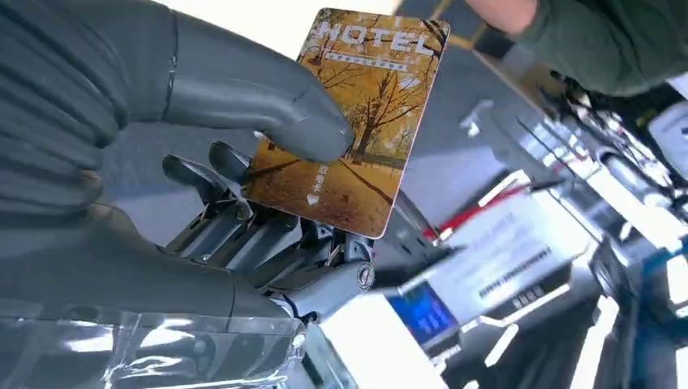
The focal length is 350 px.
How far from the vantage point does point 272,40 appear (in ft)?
1.390
